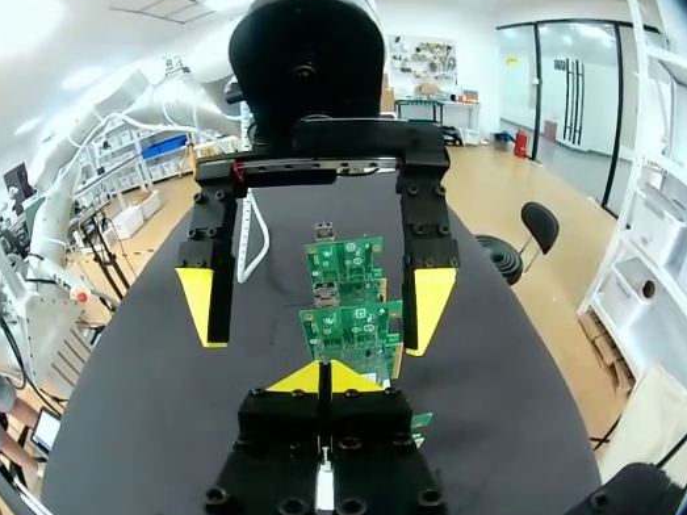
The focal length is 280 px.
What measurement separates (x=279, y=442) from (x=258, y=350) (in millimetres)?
282

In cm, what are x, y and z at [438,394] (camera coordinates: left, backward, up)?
(-10.0, -25.2, -14.2)

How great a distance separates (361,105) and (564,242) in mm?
2240

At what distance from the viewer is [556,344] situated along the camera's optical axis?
99.5 centimetres

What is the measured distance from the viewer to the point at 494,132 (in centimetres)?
373.7

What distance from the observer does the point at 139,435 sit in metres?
0.21

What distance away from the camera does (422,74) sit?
3.21m

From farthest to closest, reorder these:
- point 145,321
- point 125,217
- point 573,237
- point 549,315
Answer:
point 125,217
point 573,237
point 549,315
point 145,321

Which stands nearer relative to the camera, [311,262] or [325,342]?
[325,342]

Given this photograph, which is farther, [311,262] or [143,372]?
[143,372]

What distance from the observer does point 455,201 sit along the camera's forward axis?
2.18 meters

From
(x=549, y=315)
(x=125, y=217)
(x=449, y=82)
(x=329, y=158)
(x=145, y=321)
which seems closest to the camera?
(x=329, y=158)

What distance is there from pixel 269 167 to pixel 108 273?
1.82 m

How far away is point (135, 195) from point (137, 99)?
13.543 feet

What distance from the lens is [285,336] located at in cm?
33.6

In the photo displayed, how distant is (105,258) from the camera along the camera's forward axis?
122.8cm

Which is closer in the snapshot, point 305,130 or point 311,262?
point 305,130

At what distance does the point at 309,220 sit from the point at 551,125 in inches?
174.80

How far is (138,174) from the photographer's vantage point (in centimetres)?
318.6

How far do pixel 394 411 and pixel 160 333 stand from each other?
408 millimetres

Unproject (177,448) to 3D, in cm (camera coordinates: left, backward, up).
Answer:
(17.5, -20.3, -20.3)

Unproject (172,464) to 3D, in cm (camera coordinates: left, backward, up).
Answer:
(17.6, -18.6, -21.5)

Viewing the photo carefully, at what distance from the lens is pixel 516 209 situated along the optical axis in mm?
2032
